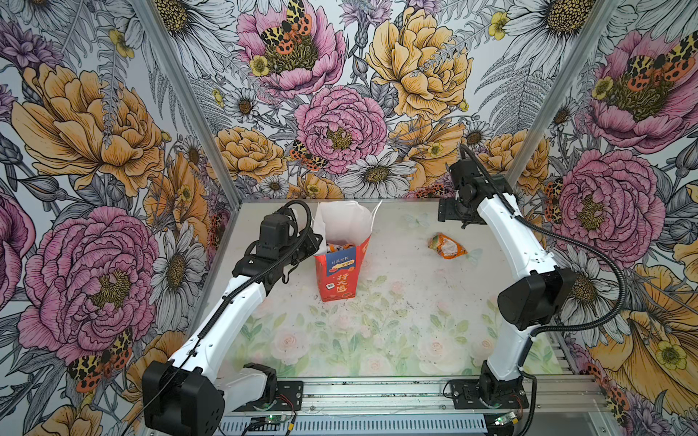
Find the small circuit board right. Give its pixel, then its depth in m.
(501, 420), 0.725 m
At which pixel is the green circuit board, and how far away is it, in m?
(272, 420), 0.719 m
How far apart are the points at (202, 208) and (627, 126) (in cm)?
130.5
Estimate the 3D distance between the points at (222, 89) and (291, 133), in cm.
25.2
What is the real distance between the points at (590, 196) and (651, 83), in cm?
29.3
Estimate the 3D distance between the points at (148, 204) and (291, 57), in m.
0.588
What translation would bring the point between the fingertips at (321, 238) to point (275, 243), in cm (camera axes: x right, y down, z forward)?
-7.1, 0.0, -20.5
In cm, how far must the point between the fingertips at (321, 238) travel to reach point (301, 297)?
26.8
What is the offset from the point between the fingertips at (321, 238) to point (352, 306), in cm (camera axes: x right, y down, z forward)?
8.9, 23.2, 12.4
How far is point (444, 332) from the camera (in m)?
0.872
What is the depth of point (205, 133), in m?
0.986
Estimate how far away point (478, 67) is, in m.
0.862
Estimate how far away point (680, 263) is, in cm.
58.0
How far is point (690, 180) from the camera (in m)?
0.563
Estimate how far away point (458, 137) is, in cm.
104.5
